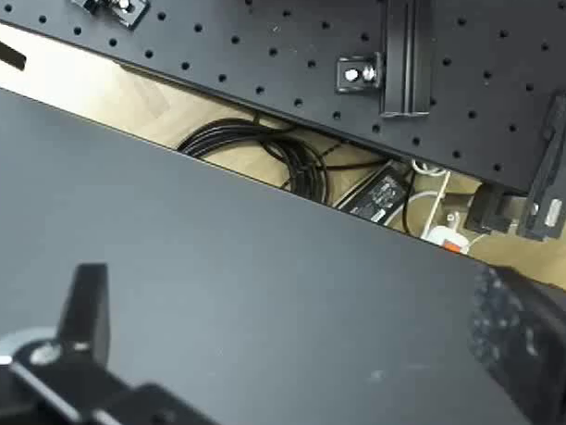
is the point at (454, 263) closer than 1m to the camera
Yes.

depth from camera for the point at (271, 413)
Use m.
Somewhere near 0.603m.

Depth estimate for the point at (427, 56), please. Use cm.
Maybe 56.7cm.

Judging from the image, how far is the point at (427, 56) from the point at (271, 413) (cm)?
It comes to 32.7cm.

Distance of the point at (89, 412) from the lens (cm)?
It's roughly 9.1cm from the lens.

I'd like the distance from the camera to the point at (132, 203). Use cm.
Roughly 59.0cm from the viewpoint.

